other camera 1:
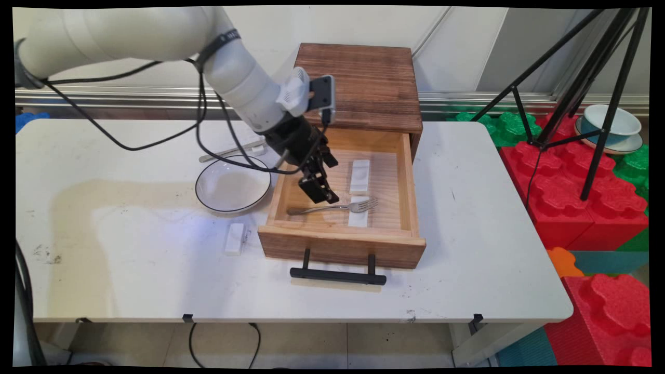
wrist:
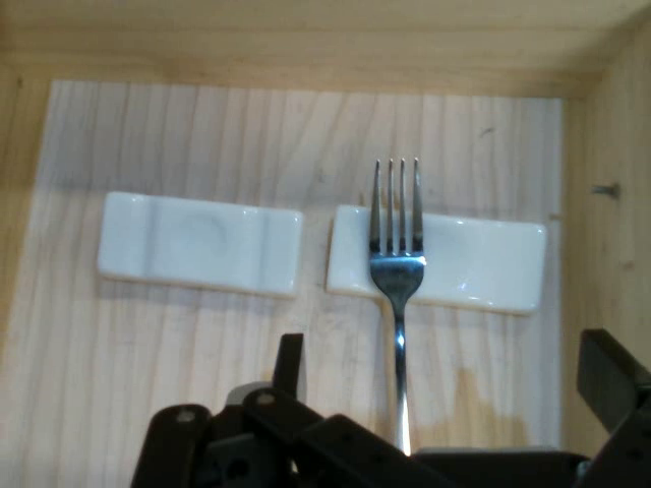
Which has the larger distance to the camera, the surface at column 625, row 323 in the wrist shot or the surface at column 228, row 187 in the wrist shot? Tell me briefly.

The surface at column 228, row 187 in the wrist shot is deeper.

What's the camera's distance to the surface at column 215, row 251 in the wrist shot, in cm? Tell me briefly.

About 31.2 centimetres.

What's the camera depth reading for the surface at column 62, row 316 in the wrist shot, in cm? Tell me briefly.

It's 32.9 centimetres away.

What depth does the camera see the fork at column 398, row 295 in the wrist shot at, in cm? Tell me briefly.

Looks like 29.6 centimetres.

